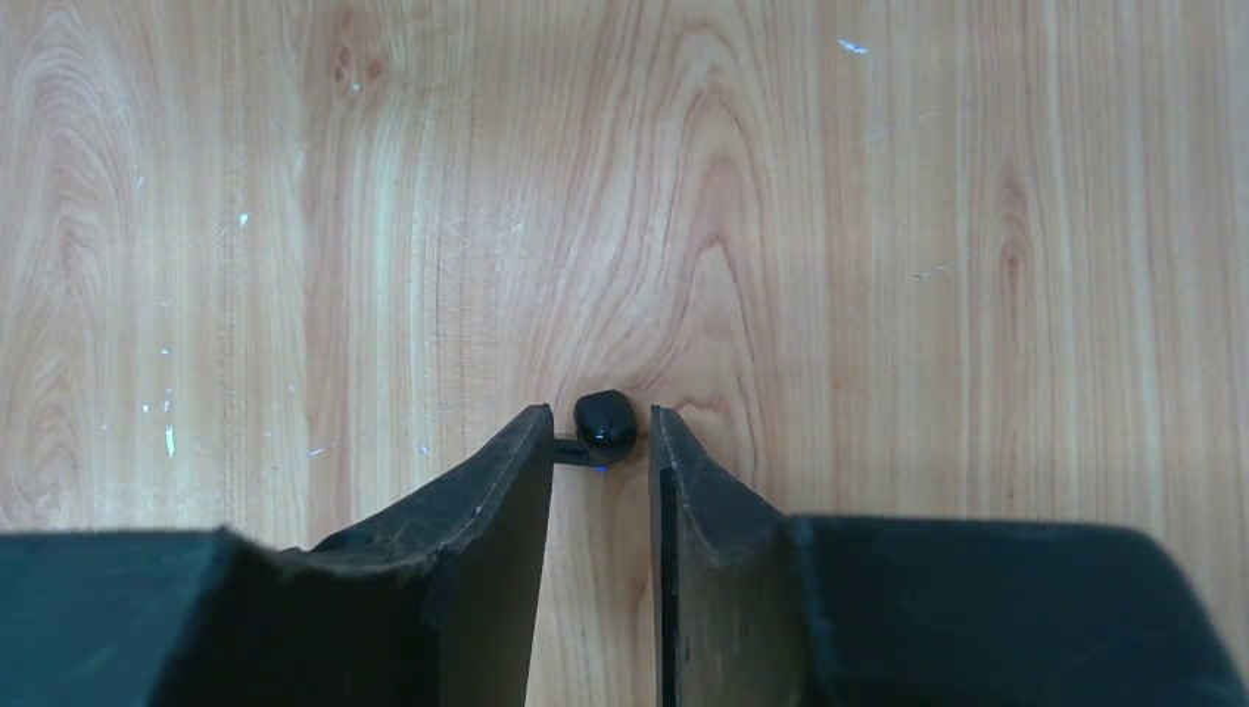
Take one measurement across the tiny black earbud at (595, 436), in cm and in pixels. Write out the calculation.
True size ~ 1.8 cm
Edges: (594, 465), (599, 392)
Size in pixels = sqrt((599 - 594)**2 + (465 - 392)**2) = 73 px
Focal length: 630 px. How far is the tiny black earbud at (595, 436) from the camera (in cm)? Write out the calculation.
Distance = focal length * true size / size in pixels = 630 * 1.8 / 73 = 15.5 cm
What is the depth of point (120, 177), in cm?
19.6
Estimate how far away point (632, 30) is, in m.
0.16
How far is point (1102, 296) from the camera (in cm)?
14.0
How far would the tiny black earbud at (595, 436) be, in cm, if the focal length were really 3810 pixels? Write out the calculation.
Distance = focal length * true size / size in pixels = 3810 * 1.8 / 73 = 93.9 cm
